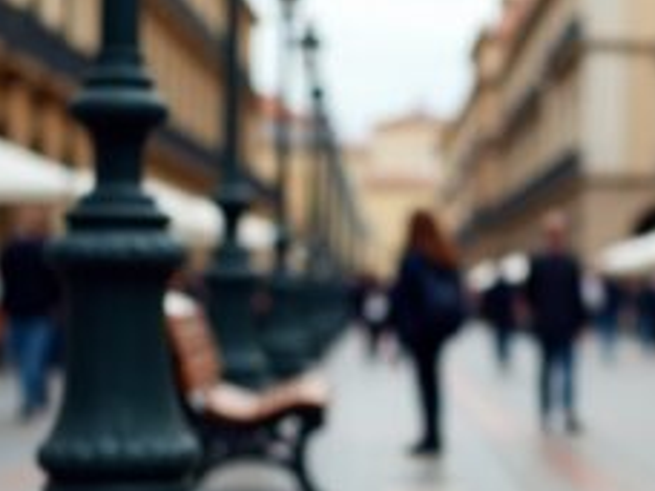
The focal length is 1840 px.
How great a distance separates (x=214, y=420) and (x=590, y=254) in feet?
166

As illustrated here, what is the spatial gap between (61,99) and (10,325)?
22.4 metres

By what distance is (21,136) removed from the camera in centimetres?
3409

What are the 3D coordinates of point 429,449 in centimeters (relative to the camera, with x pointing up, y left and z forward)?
(-127, -63, 1141)

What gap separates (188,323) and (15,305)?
598cm

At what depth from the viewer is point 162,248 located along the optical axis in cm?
541

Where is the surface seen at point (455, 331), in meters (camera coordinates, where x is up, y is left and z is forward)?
(-0.51, -0.76, 10.92)

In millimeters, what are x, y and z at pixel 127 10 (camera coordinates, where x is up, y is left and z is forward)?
(692, 582, 5593)

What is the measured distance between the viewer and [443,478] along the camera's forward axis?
1009 centimetres

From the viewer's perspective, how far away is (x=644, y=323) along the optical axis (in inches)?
1547

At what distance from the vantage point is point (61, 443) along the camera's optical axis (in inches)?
209

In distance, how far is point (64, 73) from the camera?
36.3 metres

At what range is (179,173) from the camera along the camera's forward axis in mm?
54157

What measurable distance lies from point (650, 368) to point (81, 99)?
22.5m

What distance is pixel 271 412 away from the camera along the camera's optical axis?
28.2ft

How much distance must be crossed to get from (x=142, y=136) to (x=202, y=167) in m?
51.6

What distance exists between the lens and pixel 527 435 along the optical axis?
44.0ft
